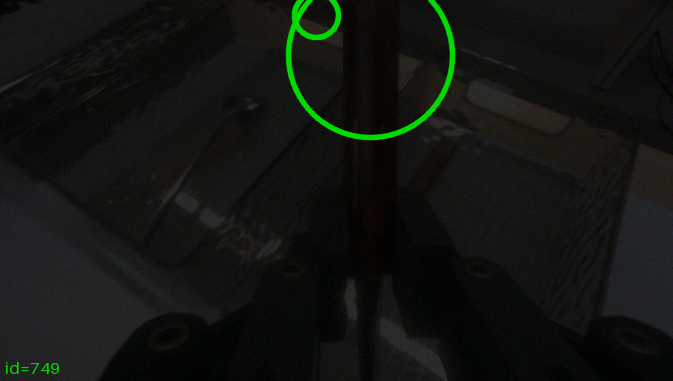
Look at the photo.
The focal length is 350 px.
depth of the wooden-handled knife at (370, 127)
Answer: The depth of the wooden-handled knife at (370, 127) is 8.4 cm.
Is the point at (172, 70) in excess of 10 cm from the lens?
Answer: Yes.
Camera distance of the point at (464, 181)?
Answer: The camera's distance to the point at (464, 181) comes out to 29.7 cm.
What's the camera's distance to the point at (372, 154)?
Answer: The estimated depth of the point at (372, 154) from the camera is 8.5 cm.
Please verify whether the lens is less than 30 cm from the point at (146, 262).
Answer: Yes.
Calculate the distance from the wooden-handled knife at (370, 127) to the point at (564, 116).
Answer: The estimated distance from the point at (564, 116) to the wooden-handled knife at (370, 127) is 25.4 cm.
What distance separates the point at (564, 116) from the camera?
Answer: The estimated depth of the point at (564, 116) from the camera is 26.8 cm.
